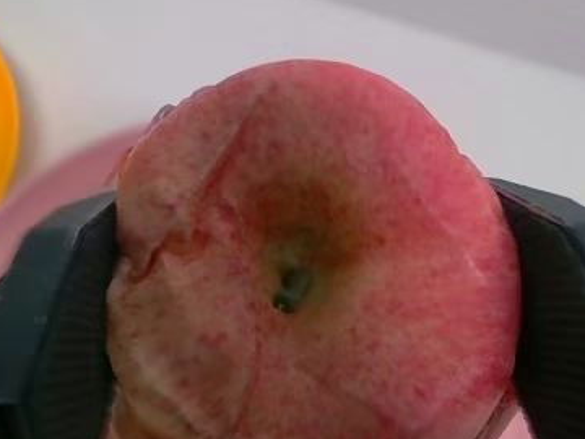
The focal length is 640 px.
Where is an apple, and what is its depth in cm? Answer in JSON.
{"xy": [311, 301], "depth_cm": 7.8}
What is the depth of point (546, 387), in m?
0.073
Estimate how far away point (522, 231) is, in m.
0.081
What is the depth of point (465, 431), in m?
0.072
